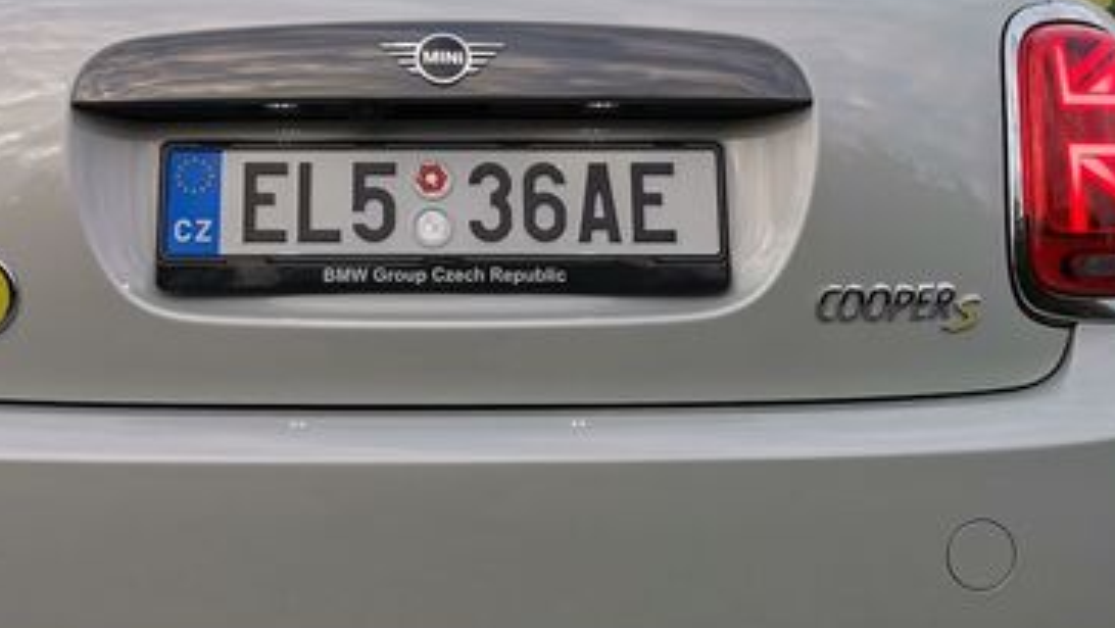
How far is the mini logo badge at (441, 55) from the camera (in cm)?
180.0
